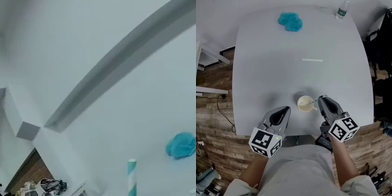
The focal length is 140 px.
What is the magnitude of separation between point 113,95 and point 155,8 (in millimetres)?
674

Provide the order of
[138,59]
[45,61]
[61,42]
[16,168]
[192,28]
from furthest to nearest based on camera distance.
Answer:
[16,168]
[45,61]
[61,42]
[138,59]
[192,28]

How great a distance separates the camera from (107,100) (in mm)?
1166

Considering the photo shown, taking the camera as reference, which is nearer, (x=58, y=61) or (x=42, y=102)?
(x=58, y=61)

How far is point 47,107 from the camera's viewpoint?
1.44 m

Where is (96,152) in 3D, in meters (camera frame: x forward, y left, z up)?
(1.299, 0.028, -0.527)

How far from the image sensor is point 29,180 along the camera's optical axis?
2523 mm

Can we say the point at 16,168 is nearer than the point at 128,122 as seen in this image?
No

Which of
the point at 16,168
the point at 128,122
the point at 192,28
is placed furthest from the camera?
the point at 16,168

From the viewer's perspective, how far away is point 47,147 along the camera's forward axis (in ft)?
4.94

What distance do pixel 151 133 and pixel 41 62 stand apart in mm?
1218

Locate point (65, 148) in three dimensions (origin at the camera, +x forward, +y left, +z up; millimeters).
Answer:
(1504, 380, -539)

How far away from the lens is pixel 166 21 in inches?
33.39

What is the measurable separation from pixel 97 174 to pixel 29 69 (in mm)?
1340

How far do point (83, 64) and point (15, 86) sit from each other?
0.99 meters

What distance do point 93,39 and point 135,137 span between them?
798 mm

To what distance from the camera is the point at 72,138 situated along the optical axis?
1472mm

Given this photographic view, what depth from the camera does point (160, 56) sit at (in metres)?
0.89

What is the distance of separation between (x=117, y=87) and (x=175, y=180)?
2.762ft

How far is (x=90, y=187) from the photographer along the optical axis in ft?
4.33

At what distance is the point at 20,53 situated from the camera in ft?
5.38

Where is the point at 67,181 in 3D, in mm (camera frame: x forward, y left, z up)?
(1377, 371, -887)

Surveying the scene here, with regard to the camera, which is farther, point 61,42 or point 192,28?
point 61,42
